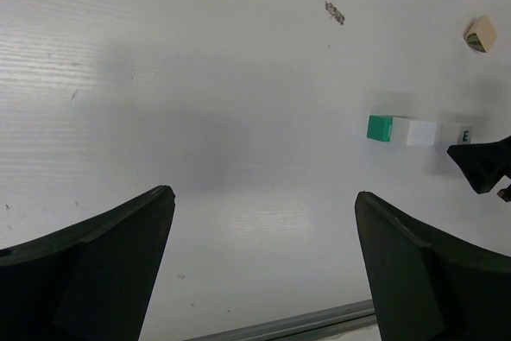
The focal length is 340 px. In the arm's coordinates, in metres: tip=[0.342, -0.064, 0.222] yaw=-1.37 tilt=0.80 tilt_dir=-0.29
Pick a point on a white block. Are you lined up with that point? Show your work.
White block: pixel (409, 131)
Spot straight below the gripper: (177, 137)
Offset right in the picture ~ 0.248 m
Offset up in the picture ~ 0.002 m
Picture right, in the arm's axes = (cos(yaw), sin(yaw)) = (cos(-1.37), sin(-1.37)) = (0.199, -0.980)
Picture up, in the arm's axes = (-sin(yaw), cos(yaw)) = (0.980, 0.199)
Move = offset right * picture right + offset up * picture up = 0.248 * (0.199, -0.980) + 0.002 * (0.980, 0.199) = (0.051, -0.243) m
New position = tip + move = (0.342, -0.064) + (0.051, -0.243) = (0.393, -0.307) m
Distance to move = sqrt(0.051**2 + (-0.243)**2) = 0.248 m
Lined up (within 0.02 m)? 0.248 >= 0.02, so no
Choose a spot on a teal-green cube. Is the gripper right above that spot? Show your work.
Teal-green cube: pixel (381, 124)
Spot straight below the gripper: (177, 137)
Offset right in the picture ~ 0.239 m
Offset up in the picture ~ 0.007 m
Picture right, in the arm's axes = (cos(yaw), sin(yaw)) = (cos(-1.37), sin(-1.37)) = (0.199, -0.980)
Picture up, in the arm's axes = (-sin(yaw), cos(yaw)) = (0.980, 0.199)
Move = offset right * picture right + offset up * picture up = 0.239 * (0.199, -0.980) + 0.007 * (0.980, 0.199) = (0.054, -0.233) m
New position = tip + move = (0.342, -0.064) + (0.054, -0.233) = (0.396, -0.297) m
Distance to move = sqrt(0.054**2 + (-0.233)**2) = 0.239 m
Lined up (within 0.02 m)? 0.239 >= 0.02, so no
